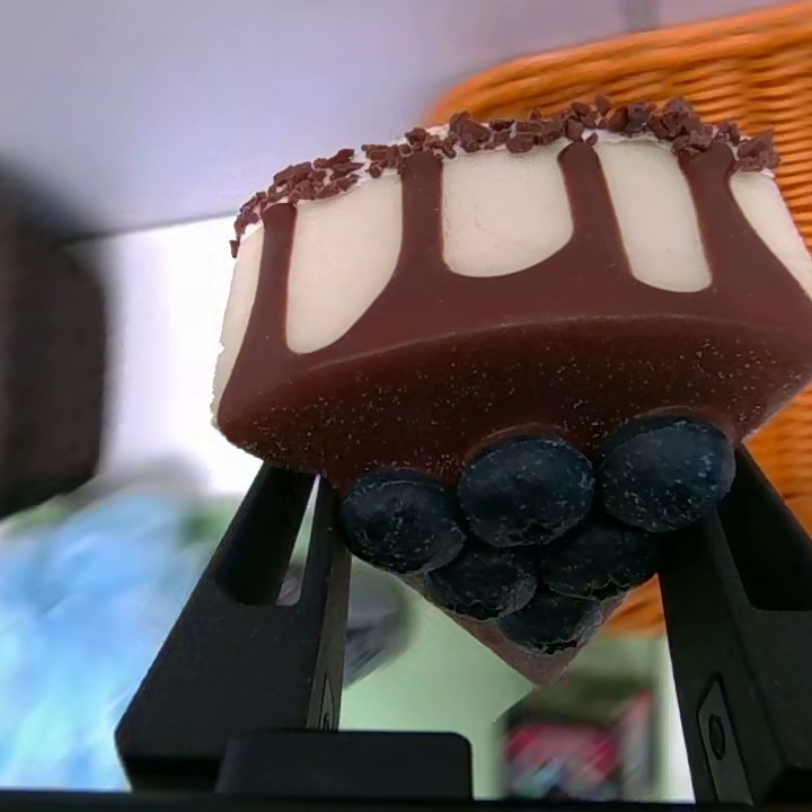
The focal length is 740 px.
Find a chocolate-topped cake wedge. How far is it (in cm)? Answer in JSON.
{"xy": [531, 314], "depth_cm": 8.4}
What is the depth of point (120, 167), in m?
0.39
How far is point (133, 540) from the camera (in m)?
0.33
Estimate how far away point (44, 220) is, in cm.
44.9
